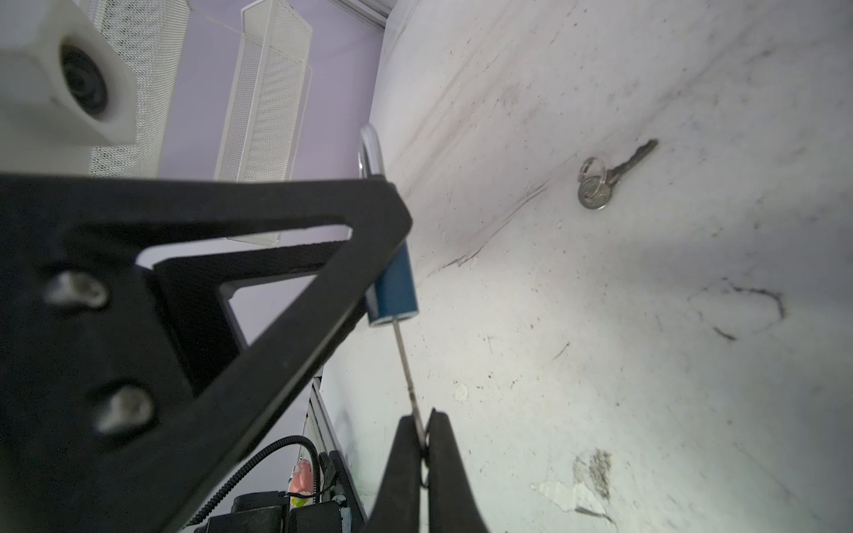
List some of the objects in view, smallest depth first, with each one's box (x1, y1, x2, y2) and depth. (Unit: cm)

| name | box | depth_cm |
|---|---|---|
| silver key | [578, 139, 658, 210] | 16.0 |
| white mesh basket | [88, 0, 190, 178] | 39.2 |
| white mesh basket | [215, 0, 312, 245] | 41.3 |

